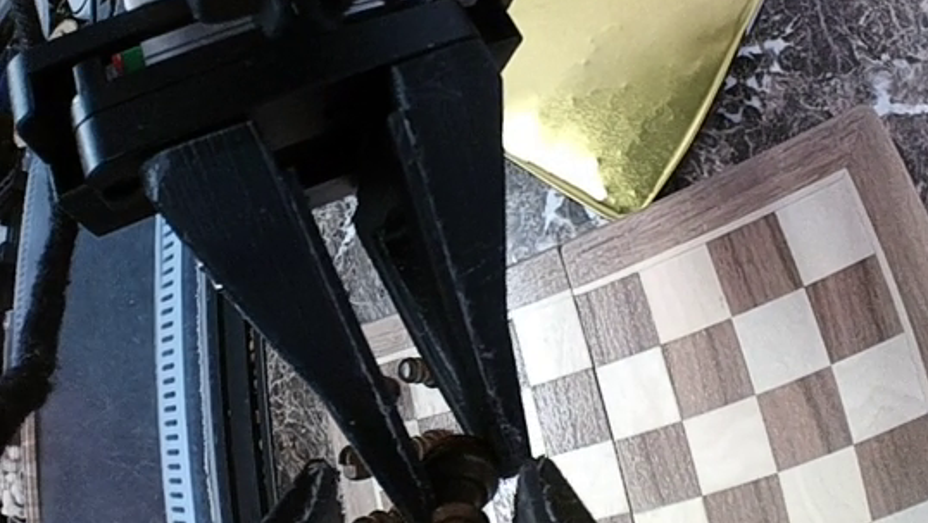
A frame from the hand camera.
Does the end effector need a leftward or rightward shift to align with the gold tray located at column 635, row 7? right
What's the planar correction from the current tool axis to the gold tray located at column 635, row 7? 106 millimeters right; 48 millimeters up
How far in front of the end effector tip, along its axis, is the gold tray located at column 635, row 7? around 232 millimeters
